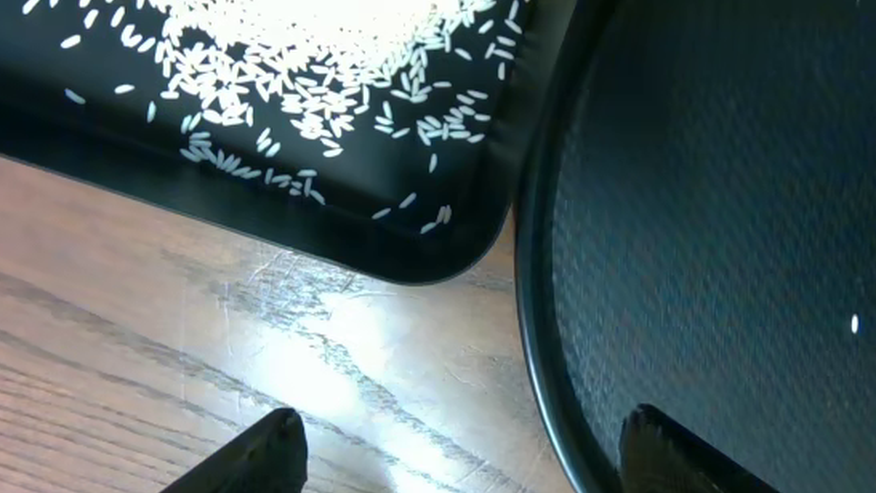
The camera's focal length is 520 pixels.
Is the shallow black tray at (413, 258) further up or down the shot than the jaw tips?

up

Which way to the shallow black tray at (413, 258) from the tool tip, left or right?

left

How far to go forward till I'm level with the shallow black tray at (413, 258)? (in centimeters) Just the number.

8.3

